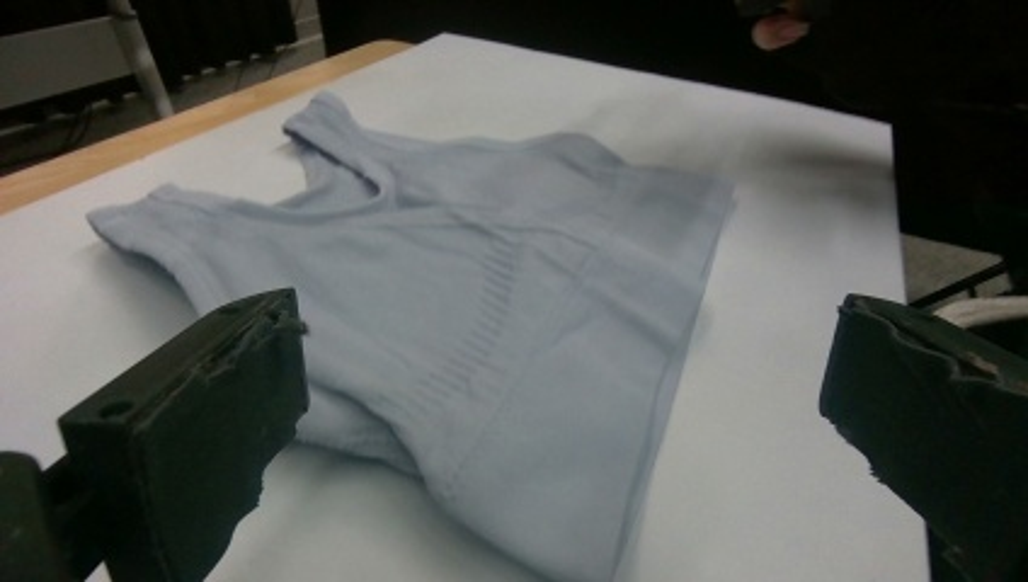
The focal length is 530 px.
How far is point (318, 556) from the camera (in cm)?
17.9
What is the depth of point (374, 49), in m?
0.65
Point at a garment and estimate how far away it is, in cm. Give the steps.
Position in the image: (493, 263)
Edge pixels: (116, 206), (673, 392)
Size in pixels = √((673 - 116)² + (392 - 206)²) = 587 px
True size ≈ 31.1 cm
Distance = focal length × true size / size in pixels = 530 × 31.1 / 587 = 28.1 cm
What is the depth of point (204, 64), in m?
1.87
